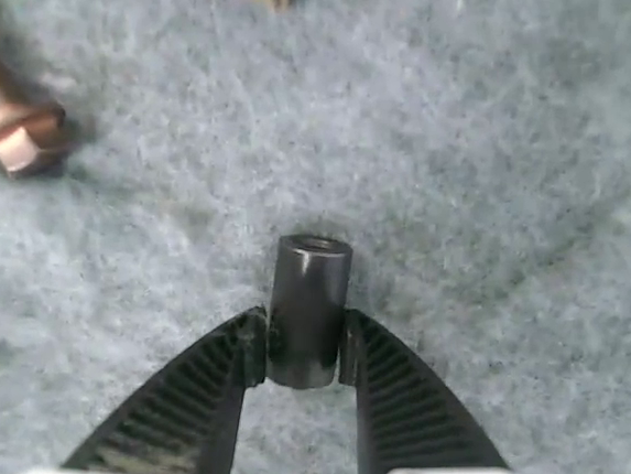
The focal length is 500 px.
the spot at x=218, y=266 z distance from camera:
13 centimetres
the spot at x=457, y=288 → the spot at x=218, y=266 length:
6 centimetres
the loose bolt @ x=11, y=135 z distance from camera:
10 centimetres
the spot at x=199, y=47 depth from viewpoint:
11 centimetres
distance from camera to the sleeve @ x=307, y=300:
11 centimetres
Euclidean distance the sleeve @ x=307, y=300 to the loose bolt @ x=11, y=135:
7 centimetres
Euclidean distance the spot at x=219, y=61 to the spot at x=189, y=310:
6 centimetres
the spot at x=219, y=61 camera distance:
11 centimetres
